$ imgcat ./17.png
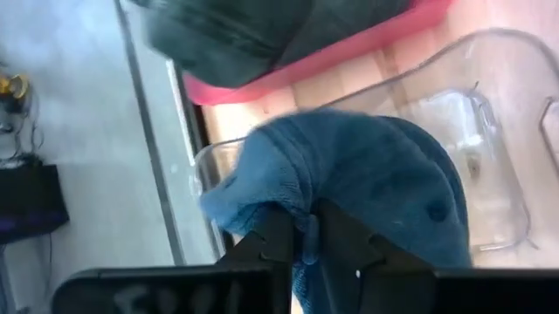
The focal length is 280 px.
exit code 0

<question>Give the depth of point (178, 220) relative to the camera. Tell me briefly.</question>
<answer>The estimated depth of point (178, 220) from the camera is 62 inches.</answer>
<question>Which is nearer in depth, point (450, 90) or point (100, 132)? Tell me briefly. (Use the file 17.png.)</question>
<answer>Looking at point (450, 90) and point (100, 132), the camera sits closer to point (450, 90).</answer>
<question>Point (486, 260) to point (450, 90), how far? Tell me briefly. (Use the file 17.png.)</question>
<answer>The segment joining point (486, 260) and point (450, 90) has a length of 6 inches.</answer>
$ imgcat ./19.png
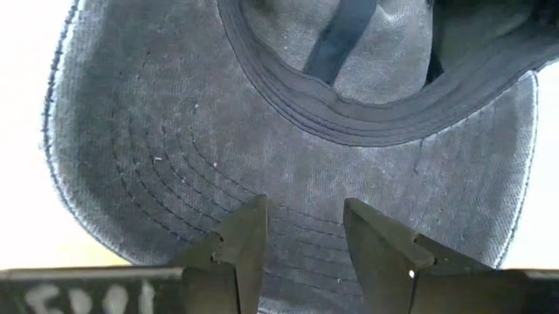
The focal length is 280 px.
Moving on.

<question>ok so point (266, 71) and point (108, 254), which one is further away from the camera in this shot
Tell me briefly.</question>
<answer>Checking point (266, 71) against point (108, 254), the farther from the camera turns out to be point (266, 71).</answer>
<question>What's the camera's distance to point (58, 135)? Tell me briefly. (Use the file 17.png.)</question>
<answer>The camera is separated from point (58, 135) by 81 inches.</answer>
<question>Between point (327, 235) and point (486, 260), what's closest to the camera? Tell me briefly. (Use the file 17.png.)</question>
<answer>Of point (327, 235) and point (486, 260), the one in front from the camera's view is point (327, 235).</answer>
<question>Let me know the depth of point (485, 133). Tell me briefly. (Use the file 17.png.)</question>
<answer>Point (485, 133) is at a depth of 9 inches.</answer>
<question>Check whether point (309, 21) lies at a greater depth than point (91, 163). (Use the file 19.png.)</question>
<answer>Yes.</answer>
